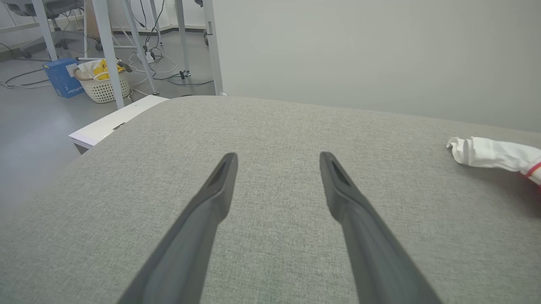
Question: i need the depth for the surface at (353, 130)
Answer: 30.9 centimetres.

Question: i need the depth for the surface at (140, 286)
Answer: 5.2 centimetres.

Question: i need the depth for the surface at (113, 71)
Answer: 87.8 centimetres.

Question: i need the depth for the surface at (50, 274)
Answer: 15.4 centimetres.

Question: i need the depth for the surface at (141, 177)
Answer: 23.5 centimetres.

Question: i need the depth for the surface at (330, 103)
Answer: 62.8 centimetres.

